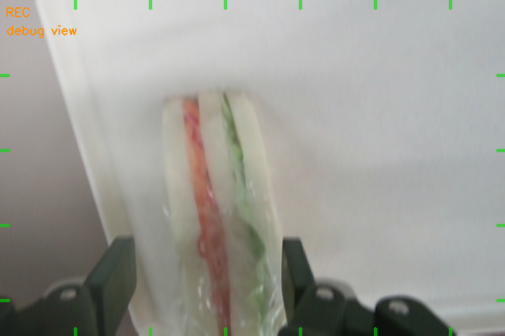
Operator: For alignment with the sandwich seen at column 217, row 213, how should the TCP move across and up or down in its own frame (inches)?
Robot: Right: 0.1 inches / up: 0.4 inches.
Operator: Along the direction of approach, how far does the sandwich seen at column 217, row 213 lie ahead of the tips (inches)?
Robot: 0.7 inches.
